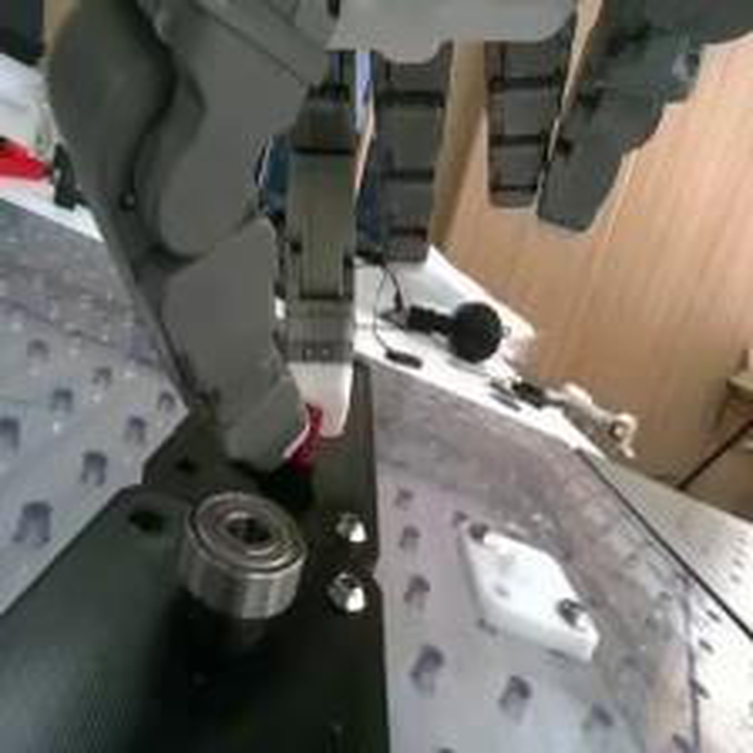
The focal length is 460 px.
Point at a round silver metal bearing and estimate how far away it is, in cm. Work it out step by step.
Pixel: (243, 552)
Edge pixels: (181, 544), (300, 567)
Size in pixels = √((300 − 181)² + (567 − 544)²) = 121 px
Real size ≈ 2.2 cm
Depth = focal length × real size ÷ size in pixels = 460 × 2.2 ÷ 121 = 8.4 cm
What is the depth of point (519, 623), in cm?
13.8
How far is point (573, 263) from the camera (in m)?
2.557
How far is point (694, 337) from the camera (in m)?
2.729
